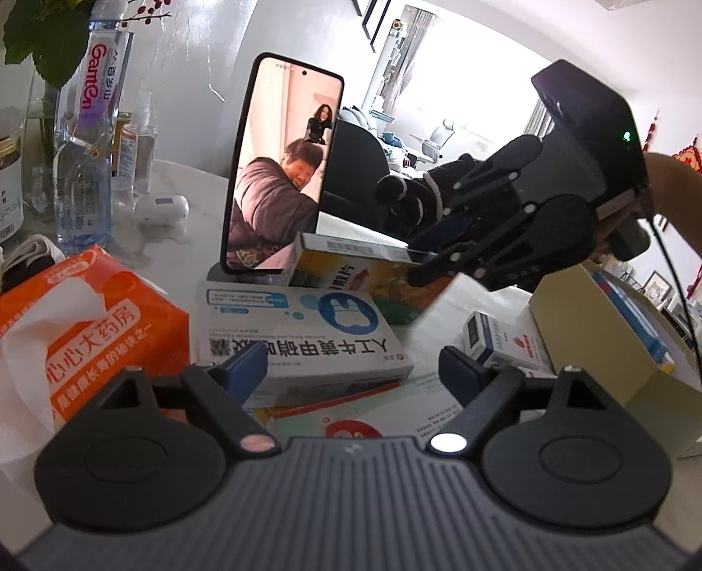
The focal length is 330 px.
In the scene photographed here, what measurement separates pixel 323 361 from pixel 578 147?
0.205 meters

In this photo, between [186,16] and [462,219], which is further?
[186,16]

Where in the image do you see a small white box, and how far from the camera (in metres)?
(504, 343), 0.304 metres

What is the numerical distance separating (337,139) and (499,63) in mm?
4069

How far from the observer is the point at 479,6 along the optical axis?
265.7 cm

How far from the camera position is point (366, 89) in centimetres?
337.2

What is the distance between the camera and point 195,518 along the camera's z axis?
0.037 meters

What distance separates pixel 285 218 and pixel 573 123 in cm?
20.8

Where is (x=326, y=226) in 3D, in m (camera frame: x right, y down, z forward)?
(-0.038, -0.064, 0.461)

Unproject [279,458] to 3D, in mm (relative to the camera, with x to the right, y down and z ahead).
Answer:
(-14, 36, 55)

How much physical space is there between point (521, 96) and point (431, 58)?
1.367 metres

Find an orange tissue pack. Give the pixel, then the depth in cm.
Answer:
[78,328], 10.4 cm

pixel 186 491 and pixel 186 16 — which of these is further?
pixel 186 16

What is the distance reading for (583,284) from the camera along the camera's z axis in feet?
1.119

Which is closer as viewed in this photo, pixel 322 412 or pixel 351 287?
pixel 322 412

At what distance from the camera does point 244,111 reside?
0.193m

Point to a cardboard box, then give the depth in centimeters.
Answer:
[614,338], 25.9 centimeters

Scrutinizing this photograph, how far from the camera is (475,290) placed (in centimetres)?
45.3

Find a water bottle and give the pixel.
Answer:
(88,131)

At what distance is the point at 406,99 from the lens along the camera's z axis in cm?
405.6

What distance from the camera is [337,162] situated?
1.067 m

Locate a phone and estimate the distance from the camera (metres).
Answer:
(281, 162), 0.222 metres
